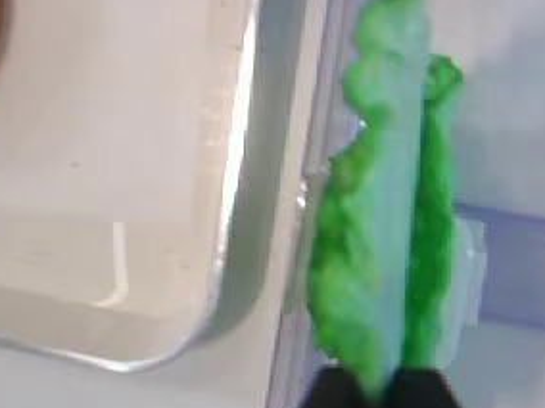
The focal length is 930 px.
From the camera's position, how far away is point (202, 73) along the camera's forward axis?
289mm

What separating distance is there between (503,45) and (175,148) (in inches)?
4.09

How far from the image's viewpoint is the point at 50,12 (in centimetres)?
29.8

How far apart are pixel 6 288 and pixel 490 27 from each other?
0.17 m

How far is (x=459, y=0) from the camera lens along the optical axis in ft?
0.88

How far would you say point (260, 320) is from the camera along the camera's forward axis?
0.967ft

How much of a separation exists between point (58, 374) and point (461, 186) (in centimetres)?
14.4

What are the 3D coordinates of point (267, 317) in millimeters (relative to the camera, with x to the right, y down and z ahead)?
(-1, 36, 294)

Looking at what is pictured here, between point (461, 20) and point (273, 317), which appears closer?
point (461, 20)

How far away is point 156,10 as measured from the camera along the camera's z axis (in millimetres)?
290

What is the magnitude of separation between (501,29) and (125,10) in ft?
0.37

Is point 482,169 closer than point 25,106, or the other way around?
point 482,169

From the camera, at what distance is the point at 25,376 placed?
0.32m

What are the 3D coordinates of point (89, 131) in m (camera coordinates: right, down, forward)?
(-0.056, -0.022, 0.300)

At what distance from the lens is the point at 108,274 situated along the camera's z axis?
303 mm

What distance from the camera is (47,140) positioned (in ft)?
1.00

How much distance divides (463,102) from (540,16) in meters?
0.03

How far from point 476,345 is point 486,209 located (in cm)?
4.2

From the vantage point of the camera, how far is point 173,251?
0.30 meters

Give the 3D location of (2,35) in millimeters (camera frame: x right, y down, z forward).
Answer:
(-82, -51, 303)

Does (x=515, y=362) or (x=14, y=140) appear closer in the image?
(x=515, y=362)
